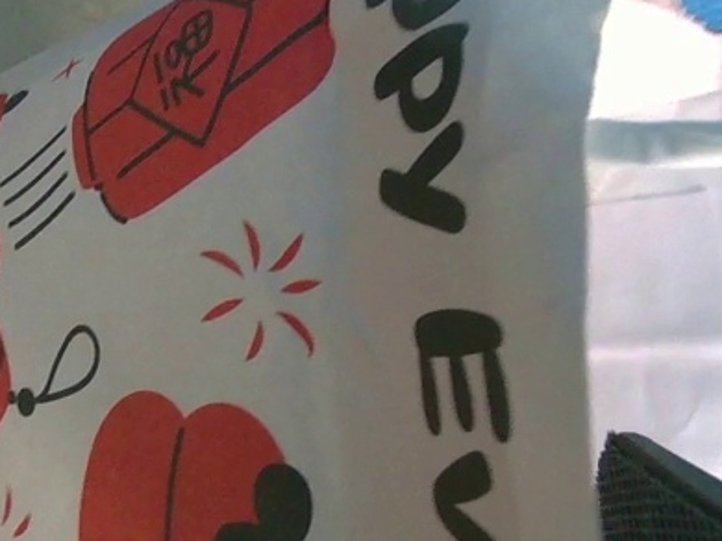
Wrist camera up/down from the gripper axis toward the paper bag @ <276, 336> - up
